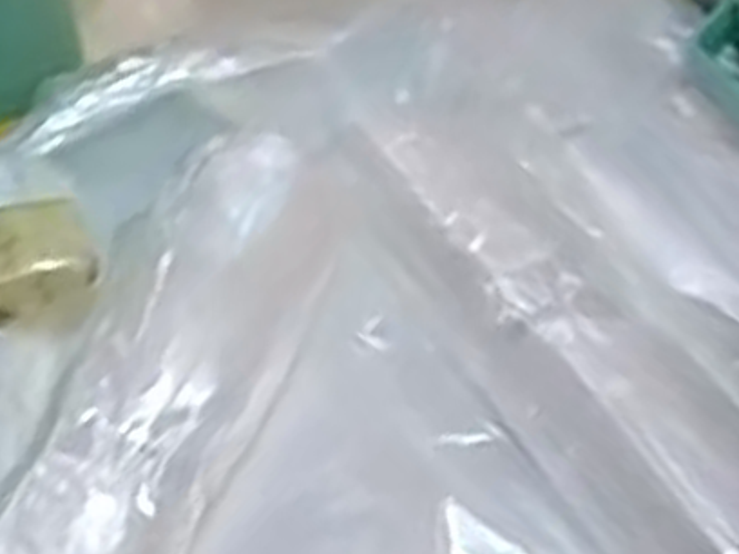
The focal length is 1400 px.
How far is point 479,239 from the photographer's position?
67.7 centimetres

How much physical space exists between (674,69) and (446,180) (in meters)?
0.161

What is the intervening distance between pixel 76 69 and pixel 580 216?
1.162 feet

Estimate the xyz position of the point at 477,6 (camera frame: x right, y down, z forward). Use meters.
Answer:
(0.065, -0.165, 0.876)

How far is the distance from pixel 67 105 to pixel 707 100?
14.57 inches

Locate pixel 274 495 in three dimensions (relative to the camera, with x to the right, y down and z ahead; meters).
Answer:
(-0.043, 0.098, 0.624)

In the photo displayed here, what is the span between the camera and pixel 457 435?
0.644m

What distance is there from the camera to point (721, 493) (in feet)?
1.874

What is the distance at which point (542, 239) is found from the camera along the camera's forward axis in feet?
2.243

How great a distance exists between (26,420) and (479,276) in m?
0.228

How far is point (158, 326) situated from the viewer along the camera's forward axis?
617 millimetres

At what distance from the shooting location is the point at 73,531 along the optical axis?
0.562 m

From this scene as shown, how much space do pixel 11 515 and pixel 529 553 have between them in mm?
220

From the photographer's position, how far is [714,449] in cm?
58.9

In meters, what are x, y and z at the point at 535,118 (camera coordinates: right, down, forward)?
(0.091, -0.087, 0.796)

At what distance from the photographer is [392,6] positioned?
34.83 inches

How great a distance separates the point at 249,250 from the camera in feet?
2.155

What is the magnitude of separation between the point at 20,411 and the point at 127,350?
0.090 metres
